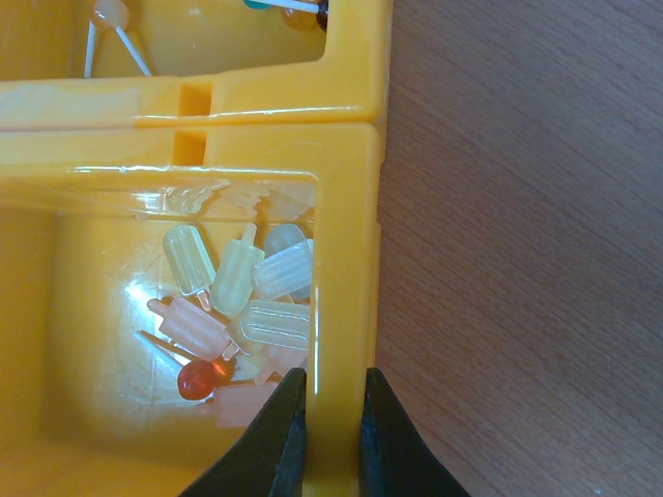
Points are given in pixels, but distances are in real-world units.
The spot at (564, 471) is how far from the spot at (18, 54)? Roughly 24.7 centimeters.
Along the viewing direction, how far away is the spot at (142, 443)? Roughly 16.0 centimeters.
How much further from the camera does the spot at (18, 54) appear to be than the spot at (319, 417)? Roughly 8.2 centimeters.
